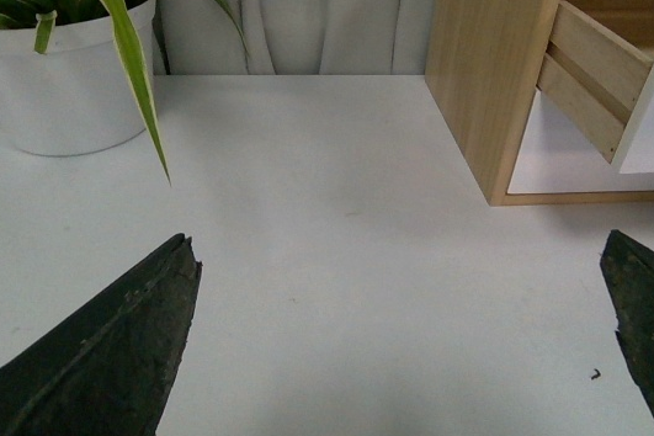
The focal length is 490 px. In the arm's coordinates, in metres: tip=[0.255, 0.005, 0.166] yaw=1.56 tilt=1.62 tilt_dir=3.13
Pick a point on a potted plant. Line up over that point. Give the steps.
Potted plant: pixel (57, 89)
Spot straight below the gripper: below the picture
Gap right in the picture ≈ -0.258 m
Gap up in the picture ≈ 0.323 m
Picture right, in the arm's axes = (cos(yaw), sin(yaw)) = (cos(1.56), sin(1.56)) = (0.011, 1.000)
Picture up, in the arm's axes = (-sin(yaw), cos(yaw)) = (-1.000, 0.011)
Move = gap right * picture right + gap up * picture up = -0.258 * (0.011, 1.000) + 0.323 * (-1.000, 0.011) = (-0.326, -0.254) m
Goal = tip + move = (0.255, 0.005) + (-0.326, -0.254) = (-0.071, -0.249) m
Distance to move = sqrt((-0.326)^2 + (-0.254)^2) = 0.413 m
Already lined up (within 0.02 m)? 0.413 >= 0.02, so no
